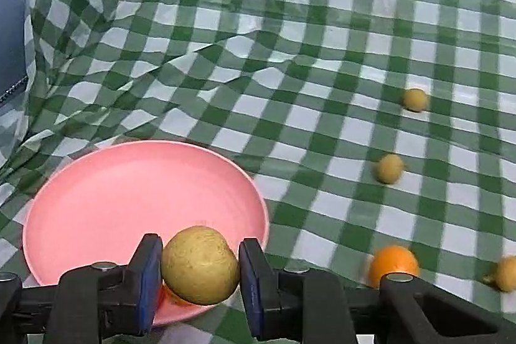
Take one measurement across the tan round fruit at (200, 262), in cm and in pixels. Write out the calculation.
True size ≈ 2.3 cm
Opposite edges: (200, 225), (200, 305)
Size in the image = 305 - 225 = 80 px
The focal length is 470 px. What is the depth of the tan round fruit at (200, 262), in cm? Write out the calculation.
Depth = focal length * true size / size in the image = 470 * 2.3 / 80 = 13.5 cm
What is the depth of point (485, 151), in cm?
43.9
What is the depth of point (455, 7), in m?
0.549
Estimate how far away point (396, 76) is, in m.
0.548
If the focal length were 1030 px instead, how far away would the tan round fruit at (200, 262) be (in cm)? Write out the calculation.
Depth = focal length * true size / size in the image = 1030 * 2.3 / 80 = 29.6 cm
